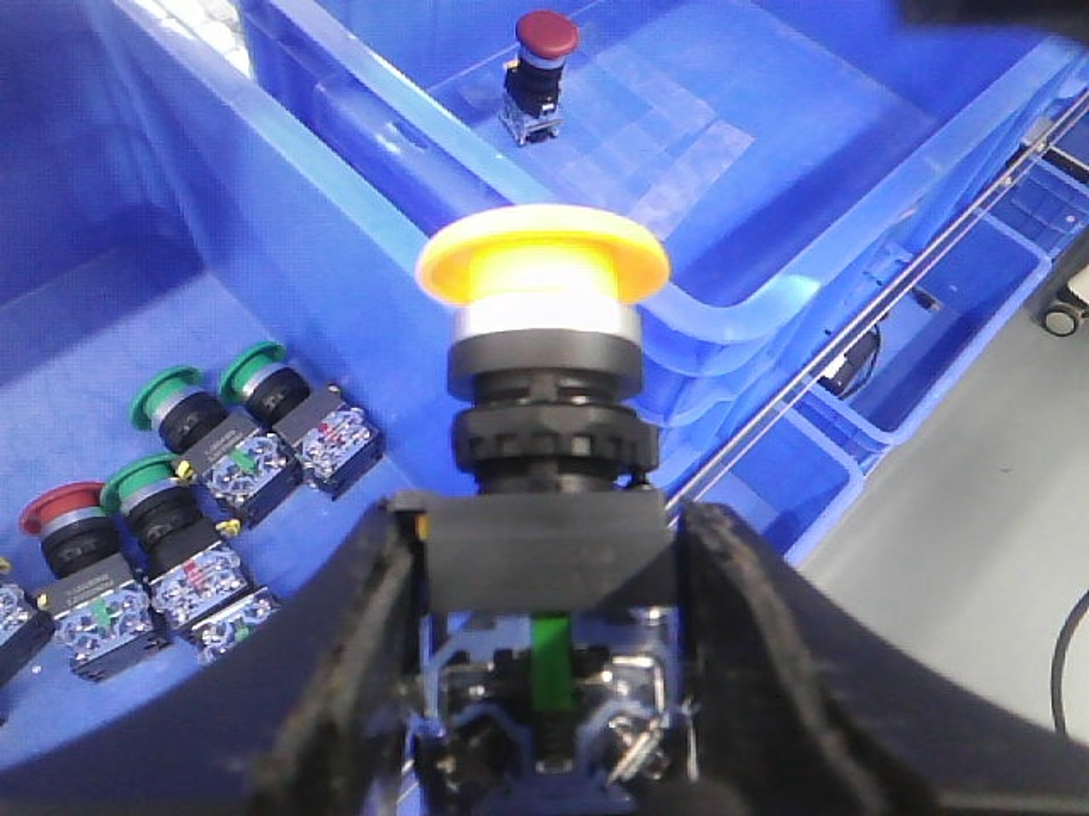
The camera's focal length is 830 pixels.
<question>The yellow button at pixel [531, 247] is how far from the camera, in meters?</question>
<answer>0.114 meters</answer>
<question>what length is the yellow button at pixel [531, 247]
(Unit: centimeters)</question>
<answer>3.4 centimeters</answer>
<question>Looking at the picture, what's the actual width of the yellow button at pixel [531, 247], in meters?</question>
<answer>0.012 meters</answer>
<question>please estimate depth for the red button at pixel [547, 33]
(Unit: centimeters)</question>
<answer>50.4 centimeters</answer>
